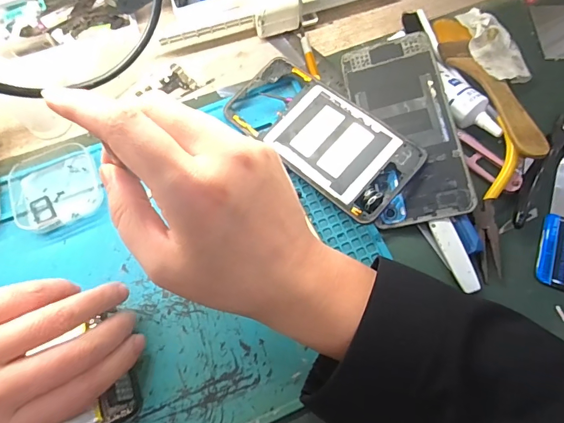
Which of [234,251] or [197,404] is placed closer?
[234,251]

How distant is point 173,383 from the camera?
27.1 cm

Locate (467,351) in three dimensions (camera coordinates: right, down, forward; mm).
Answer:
(90, 68, 197)

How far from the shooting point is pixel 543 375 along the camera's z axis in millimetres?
200

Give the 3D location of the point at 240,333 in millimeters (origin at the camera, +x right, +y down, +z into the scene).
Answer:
(-28, 82, 278)

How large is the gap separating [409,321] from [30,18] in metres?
0.47

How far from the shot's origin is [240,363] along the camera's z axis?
0.27m

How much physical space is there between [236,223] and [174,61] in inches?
10.50

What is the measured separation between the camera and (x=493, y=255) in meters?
0.28

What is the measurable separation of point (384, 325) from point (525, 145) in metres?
0.18

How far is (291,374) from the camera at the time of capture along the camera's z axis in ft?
0.87

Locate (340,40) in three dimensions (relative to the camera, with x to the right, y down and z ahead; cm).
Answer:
(5.7, -16.9, 38.1)

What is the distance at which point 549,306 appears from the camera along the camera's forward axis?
270 millimetres

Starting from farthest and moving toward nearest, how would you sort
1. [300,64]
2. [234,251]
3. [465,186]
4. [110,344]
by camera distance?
1. [300,64]
2. [465,186]
3. [110,344]
4. [234,251]

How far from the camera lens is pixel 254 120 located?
347 millimetres

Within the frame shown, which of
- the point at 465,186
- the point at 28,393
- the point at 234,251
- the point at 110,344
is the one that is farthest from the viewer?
the point at 465,186

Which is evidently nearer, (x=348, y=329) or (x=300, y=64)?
(x=348, y=329)

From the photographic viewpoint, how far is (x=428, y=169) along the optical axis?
298 mm

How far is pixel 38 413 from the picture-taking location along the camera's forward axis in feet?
0.71

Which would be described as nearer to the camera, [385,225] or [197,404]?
[197,404]

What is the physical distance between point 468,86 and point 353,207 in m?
0.14

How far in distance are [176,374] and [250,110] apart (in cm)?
21.6

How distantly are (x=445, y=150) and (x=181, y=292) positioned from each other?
0.709 ft
